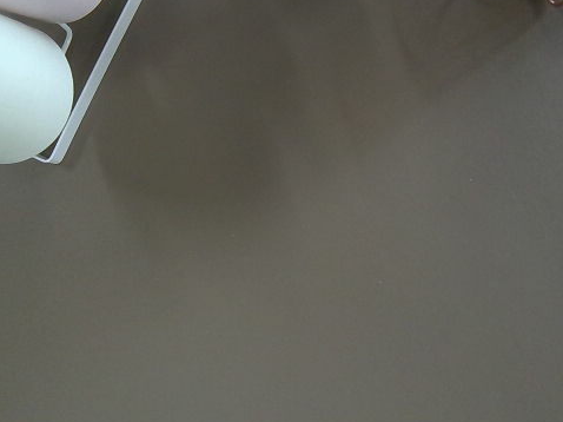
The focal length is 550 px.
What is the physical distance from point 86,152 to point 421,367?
0.260 m

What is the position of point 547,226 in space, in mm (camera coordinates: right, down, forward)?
(166, 10, 342)

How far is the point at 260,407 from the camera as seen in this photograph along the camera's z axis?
35.9 cm

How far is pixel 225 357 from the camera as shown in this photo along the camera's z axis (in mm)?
361

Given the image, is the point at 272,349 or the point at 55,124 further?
the point at 272,349

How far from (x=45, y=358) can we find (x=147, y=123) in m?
0.172

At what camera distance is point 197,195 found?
362 mm

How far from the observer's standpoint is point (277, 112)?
357 mm

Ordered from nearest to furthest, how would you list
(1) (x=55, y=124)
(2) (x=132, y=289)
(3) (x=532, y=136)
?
(1) (x=55, y=124)
(3) (x=532, y=136)
(2) (x=132, y=289)

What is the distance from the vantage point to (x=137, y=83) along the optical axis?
365mm

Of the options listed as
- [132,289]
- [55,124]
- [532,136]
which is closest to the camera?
[55,124]

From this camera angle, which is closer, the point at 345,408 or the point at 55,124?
the point at 55,124

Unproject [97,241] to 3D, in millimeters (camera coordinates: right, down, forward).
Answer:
(-123, 20, 368)

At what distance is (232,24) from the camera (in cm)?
35.9

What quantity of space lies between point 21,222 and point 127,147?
0.089 m

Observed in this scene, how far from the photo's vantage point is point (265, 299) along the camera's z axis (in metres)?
0.358

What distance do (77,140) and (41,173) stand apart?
0.109 feet

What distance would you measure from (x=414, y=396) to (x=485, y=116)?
0.600 feet

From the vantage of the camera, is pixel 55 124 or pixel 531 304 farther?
pixel 531 304

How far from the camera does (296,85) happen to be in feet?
1.168

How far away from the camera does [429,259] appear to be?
0.349 meters

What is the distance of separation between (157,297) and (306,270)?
0.101 m

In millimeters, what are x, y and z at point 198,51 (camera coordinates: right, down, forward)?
(-55, -107, 362)
